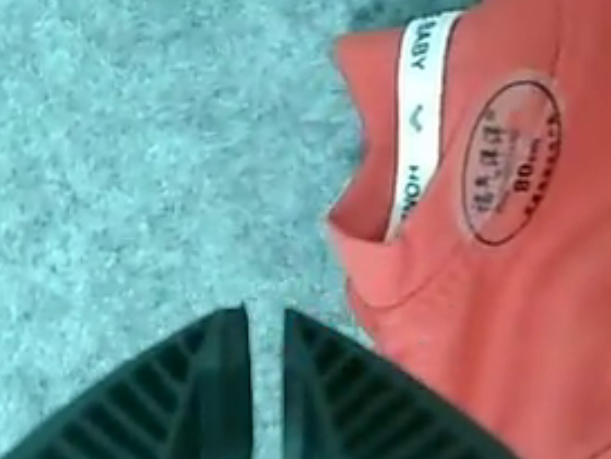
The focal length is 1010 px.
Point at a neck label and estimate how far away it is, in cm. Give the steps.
Position in the image: (417, 128)
Edges: (400, 229), (433, 16)
Apparent size = √((433 - 400)² + (229 - 16)²) = 216 px
Real size ≈ 4.6 cm
Distance = focal length · real size / apparent size = 1010 · 4.6 / 216 = 21.5 cm
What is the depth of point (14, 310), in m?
0.249
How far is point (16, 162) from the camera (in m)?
0.243
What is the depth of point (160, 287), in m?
0.241
